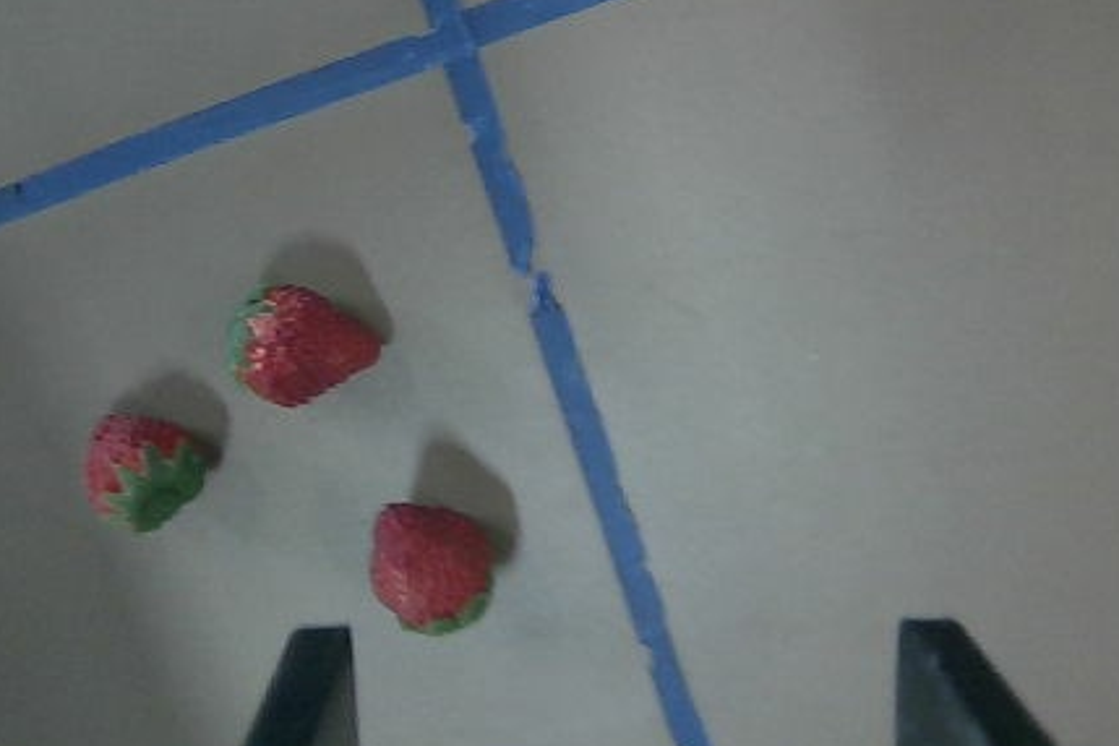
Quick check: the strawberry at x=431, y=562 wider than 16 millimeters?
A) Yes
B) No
A
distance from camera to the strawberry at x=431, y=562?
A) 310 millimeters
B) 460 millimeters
A
